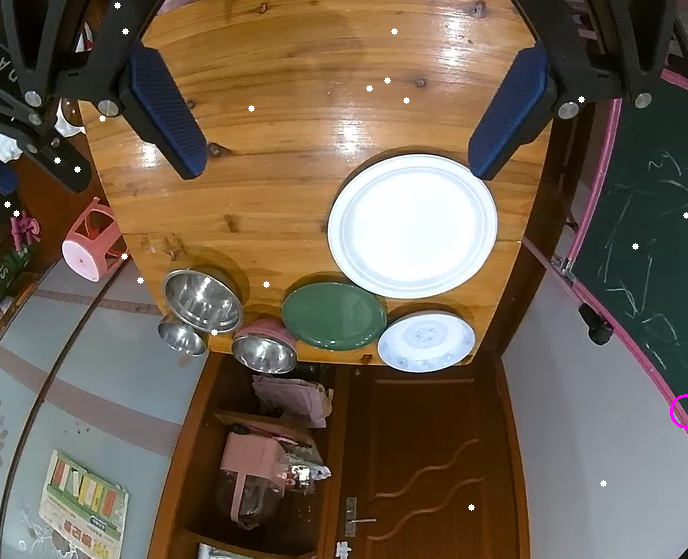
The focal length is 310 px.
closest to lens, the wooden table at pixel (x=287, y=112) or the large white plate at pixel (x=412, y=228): The wooden table
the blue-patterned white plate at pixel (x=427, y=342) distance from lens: 57.7 cm
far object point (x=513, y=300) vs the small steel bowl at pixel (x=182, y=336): Point (x=513, y=300)
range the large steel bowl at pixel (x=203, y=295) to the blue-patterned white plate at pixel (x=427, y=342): 42.6 cm
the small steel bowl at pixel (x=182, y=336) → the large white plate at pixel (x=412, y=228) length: 49.4 cm
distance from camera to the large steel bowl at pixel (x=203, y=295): 52.9 cm
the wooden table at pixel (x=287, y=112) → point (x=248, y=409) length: 113.4 cm
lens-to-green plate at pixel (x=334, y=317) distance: 54.6 cm
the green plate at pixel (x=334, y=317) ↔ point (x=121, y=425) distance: 84.1 cm
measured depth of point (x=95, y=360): 93.0 cm
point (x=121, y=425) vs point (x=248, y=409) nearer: Point (x=121, y=425)
